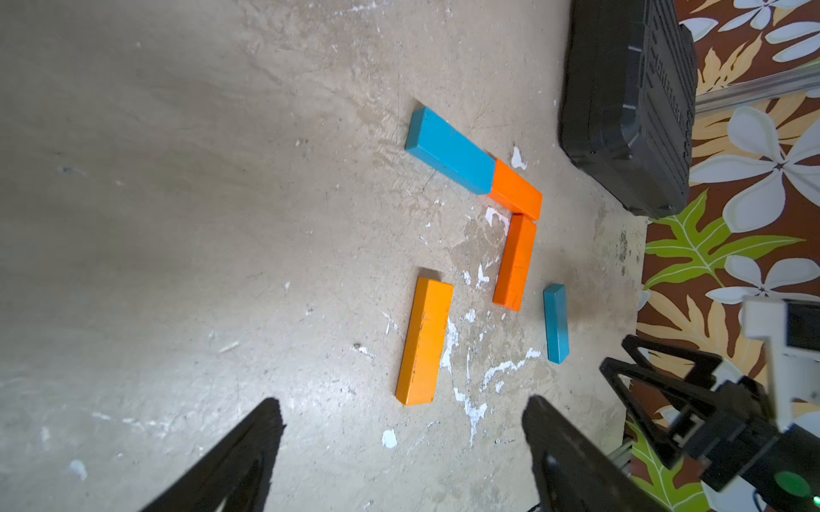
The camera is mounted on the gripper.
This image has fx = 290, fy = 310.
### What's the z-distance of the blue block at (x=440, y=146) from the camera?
roughly 21.3 centimeters

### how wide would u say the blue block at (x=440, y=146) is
roughly 3.3 centimeters

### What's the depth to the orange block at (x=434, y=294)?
roughly 21.9 centimeters

